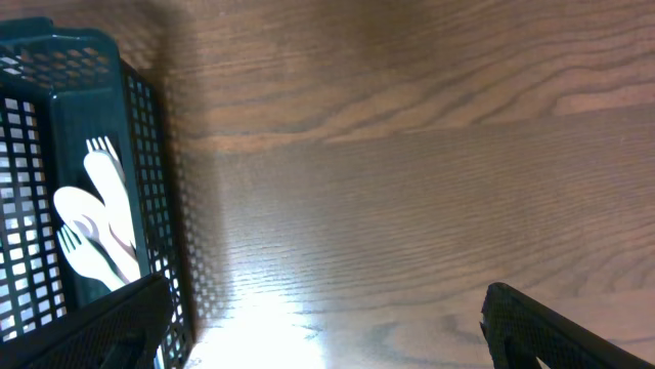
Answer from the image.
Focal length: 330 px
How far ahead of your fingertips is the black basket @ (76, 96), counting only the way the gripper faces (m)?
0.239 meters.
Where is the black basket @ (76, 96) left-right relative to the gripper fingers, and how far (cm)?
23.3 centimeters to the left, more or less.
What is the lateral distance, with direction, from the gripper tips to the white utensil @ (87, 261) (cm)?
20.7 centimeters to the left, more or less.
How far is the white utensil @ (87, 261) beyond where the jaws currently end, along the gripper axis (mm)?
It's 158 millimeters.
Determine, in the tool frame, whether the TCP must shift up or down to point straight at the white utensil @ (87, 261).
Move the gripper down.
